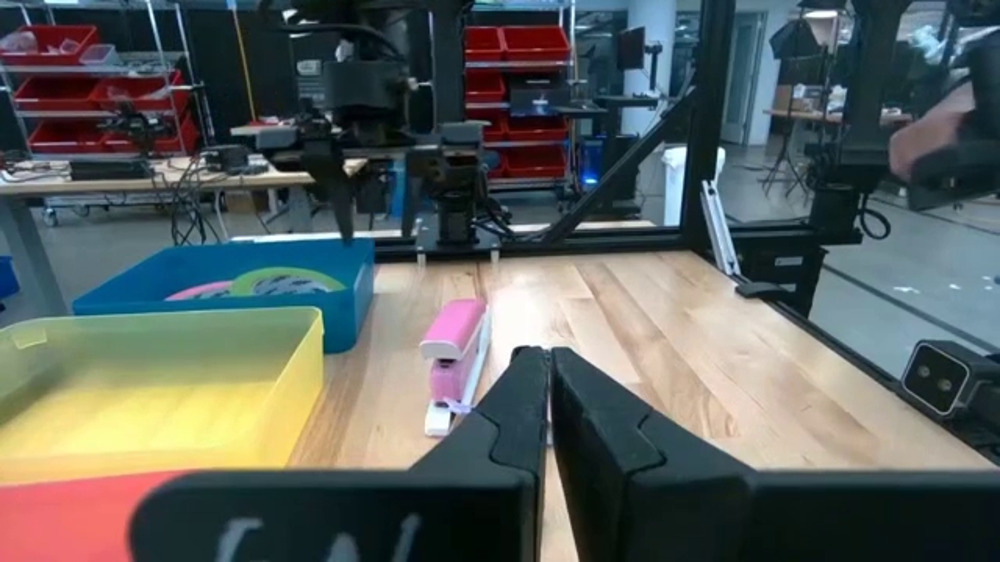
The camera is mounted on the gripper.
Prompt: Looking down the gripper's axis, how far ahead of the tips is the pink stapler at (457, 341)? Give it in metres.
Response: I'd say 0.212 m.

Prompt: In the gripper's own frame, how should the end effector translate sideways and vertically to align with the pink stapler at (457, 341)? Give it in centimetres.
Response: It's 4.3 cm left and 9.6 cm down in the gripper's frame.

